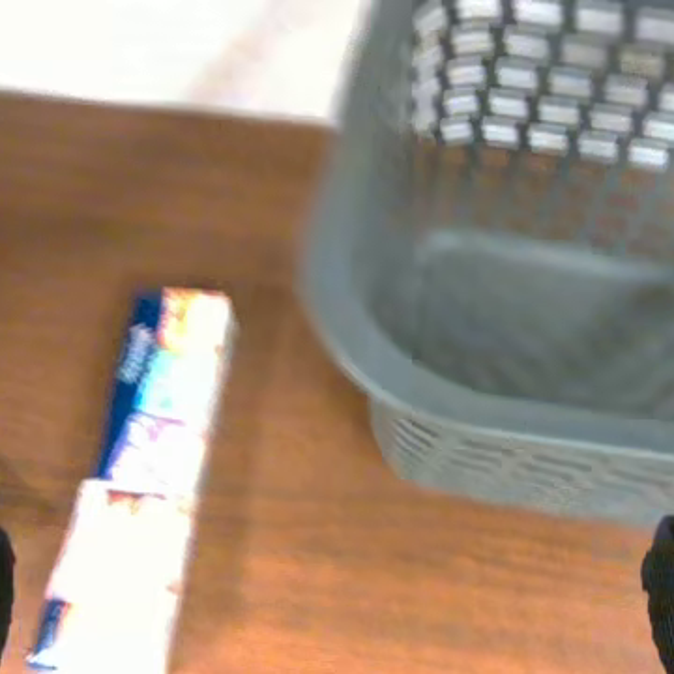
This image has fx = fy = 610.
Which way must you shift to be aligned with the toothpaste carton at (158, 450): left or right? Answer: left
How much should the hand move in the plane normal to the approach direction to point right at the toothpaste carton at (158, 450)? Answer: left by 13.2 cm, down by 17.7 cm
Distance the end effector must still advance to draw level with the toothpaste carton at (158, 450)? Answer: 26.6 cm
